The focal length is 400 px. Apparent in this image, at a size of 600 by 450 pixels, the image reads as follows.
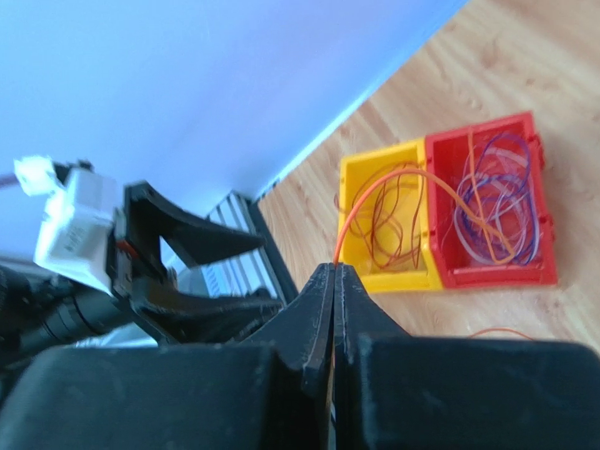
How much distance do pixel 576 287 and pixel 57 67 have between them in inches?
25.99

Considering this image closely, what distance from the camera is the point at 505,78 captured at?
51.5 centimetres

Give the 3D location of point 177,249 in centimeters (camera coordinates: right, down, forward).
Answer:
(-10.7, 2.1, 36.4)

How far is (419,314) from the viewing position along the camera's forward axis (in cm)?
50.6

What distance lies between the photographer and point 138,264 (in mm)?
302

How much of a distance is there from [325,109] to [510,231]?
0.39 metres

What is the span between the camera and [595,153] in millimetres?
427

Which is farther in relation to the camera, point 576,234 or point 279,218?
point 279,218

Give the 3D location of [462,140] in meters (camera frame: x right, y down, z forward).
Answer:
(0.193, -0.100, 0.460)

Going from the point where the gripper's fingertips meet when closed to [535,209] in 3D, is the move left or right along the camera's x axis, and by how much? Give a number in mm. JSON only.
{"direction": "right", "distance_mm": 224}

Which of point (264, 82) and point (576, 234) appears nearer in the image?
point (576, 234)

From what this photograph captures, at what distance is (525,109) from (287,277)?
41.9cm

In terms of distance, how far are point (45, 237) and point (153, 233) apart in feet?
0.31

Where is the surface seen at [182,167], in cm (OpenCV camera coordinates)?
(-19.9, -9.8, 70.7)

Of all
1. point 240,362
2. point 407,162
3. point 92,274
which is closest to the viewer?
point 240,362

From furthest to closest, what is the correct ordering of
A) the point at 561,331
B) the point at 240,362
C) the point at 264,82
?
the point at 264,82 → the point at 561,331 → the point at 240,362

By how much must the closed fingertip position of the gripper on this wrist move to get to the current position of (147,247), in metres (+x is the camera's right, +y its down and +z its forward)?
(-0.127, 0.000, 0.165)

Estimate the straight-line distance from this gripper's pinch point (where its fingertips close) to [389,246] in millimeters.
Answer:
422

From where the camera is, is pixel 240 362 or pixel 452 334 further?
pixel 452 334

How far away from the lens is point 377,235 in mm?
571

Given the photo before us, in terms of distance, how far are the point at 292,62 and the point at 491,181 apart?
35.0 cm

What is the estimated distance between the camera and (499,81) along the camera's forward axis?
1.707 ft

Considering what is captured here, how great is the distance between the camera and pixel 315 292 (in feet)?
0.36

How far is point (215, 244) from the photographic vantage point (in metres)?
0.37

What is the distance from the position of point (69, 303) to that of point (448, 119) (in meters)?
0.49

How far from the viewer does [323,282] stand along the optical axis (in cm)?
11.7

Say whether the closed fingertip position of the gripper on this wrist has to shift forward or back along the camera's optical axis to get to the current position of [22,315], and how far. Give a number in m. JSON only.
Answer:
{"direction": "forward", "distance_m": 0.132}
